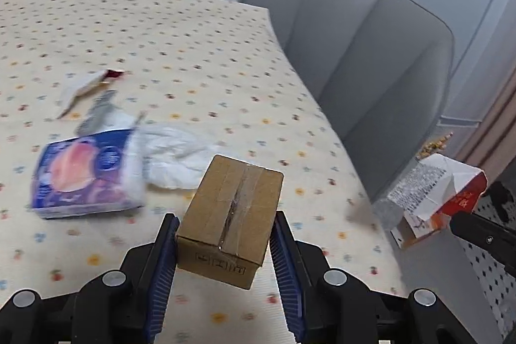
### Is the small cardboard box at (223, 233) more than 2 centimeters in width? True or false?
true

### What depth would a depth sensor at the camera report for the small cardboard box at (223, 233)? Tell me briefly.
Along the camera's viewing axis, the small cardboard box at (223, 233) is 10.5 centimeters out.

